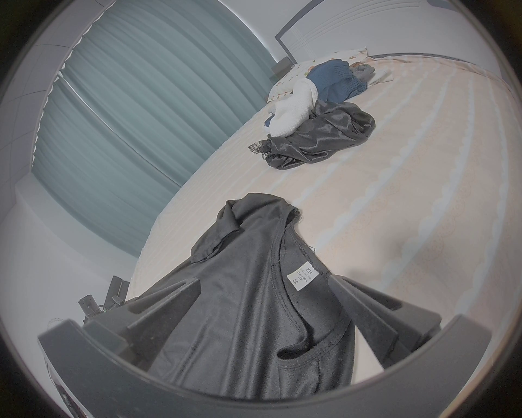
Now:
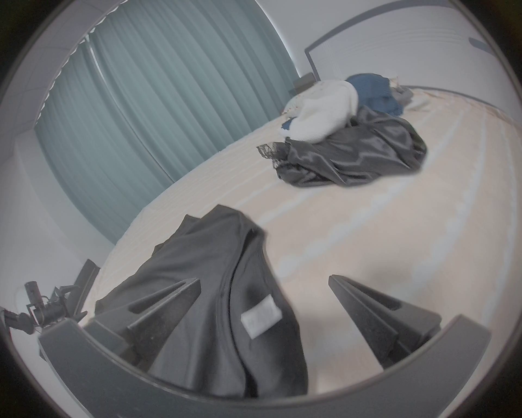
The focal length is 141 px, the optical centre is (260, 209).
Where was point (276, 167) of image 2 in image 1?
[265, 158]
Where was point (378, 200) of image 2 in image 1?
[331, 167]
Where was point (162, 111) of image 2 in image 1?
[154, 124]
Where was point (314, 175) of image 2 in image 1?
[291, 159]
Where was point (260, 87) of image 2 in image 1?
[242, 80]
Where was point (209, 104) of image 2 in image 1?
[197, 108]
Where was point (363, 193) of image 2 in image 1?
[322, 165]
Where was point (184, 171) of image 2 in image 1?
[187, 174]
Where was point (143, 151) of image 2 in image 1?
[145, 164]
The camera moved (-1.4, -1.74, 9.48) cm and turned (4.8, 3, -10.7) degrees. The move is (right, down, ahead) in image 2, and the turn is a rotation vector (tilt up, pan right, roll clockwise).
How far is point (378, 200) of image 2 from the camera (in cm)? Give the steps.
Match in image 1: (331, 167)
Lens distortion: too large to triangulate
Depth by eye ≈ 12.4 cm
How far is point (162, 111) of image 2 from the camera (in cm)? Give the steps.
Match in image 1: (154, 124)
Lens distortion: too large to triangulate
Depth by eye ≈ 100.5 cm
